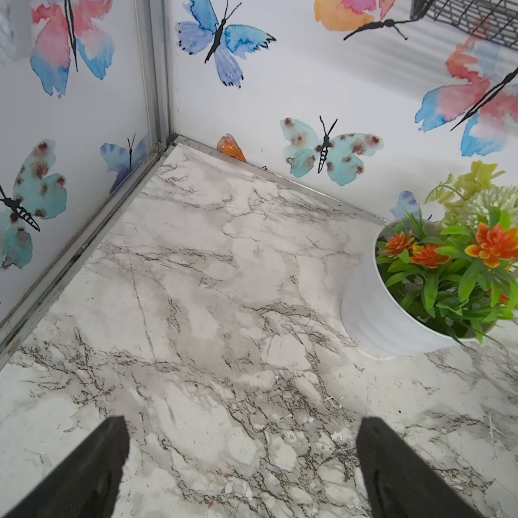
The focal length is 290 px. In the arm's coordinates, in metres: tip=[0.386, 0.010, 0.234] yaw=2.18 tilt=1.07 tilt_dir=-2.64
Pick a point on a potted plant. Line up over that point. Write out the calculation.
Potted plant: pixel (444, 277)
Going straight down, the gripper lands at: (196, 456)
Error right in the picture ≈ 0.187 m
Error up in the picture ≈ 0.114 m
Picture right, in the arm's axes = (cos(yaw), sin(yaw)) = (cos(2.18), sin(2.18)) = (-0.572, 0.820)
Picture up, in the arm's axes = (-sin(yaw), cos(yaw)) = (-0.820, -0.572)
Move = error right × picture right + error up × picture up = 0.187 × (-0.572, 0.820) + 0.114 × (-0.820, -0.572) = (-0.200, 0.088) m
New position = tip + move = (0.386, 0.010) + (-0.200, 0.088) = (0.186, 0.098) m
Length of the move = √((-0.200)² + 0.088²) = 0.219 m
Lined up before the move (within 0.02 m)? 0.219 ≥ 0.02, so no
